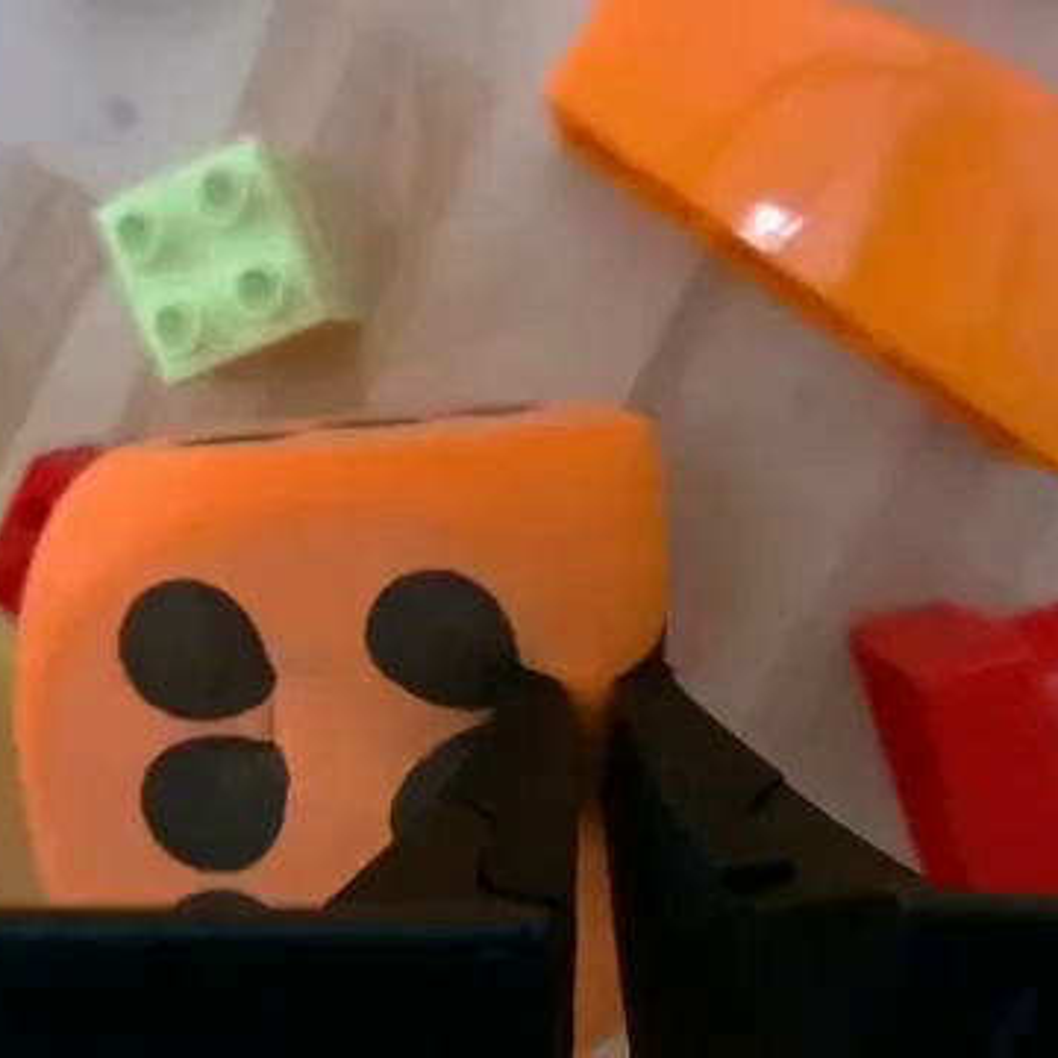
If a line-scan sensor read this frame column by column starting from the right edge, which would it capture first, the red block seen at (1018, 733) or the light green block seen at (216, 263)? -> the red block
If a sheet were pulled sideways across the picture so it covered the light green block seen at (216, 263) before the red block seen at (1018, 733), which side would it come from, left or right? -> left
